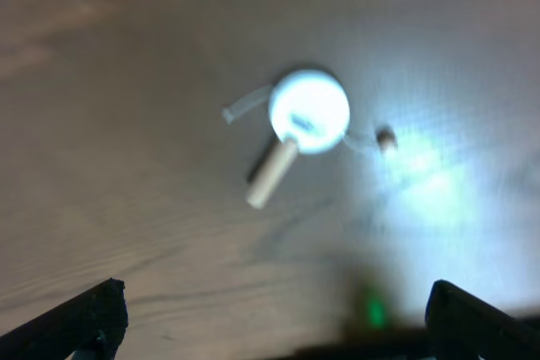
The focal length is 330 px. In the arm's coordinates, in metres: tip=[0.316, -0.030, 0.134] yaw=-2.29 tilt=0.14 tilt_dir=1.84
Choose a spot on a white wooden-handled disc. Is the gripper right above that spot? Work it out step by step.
White wooden-handled disc: at (307, 101)
Going straight down, the gripper lands at: (286, 120)
Offset right in the picture ≈ 0.013 m
Offset up in the picture ≈ 0.013 m
Picture right, in the arm's axes = (cos(yaw), sin(yaw)) = (cos(-2.29), sin(-2.29)) = (-0.659, -0.752)
Picture up, in the arm's axes = (-sin(yaw), cos(yaw)) = (0.752, -0.659)
Move = offset right × picture right + offset up × picture up = 0.013 × (-0.659, -0.752) + 0.013 × (0.752, -0.659) = (0.001, -0.018) m
New position = tip + move = (0.316, -0.030) + (0.001, -0.018) = (0.317, -0.048) m
Distance to move = √(0.001² + (-0.018)²) = 0.018 m
Lined up (within 0.02 m)? 0.018 < 0.02, so yes
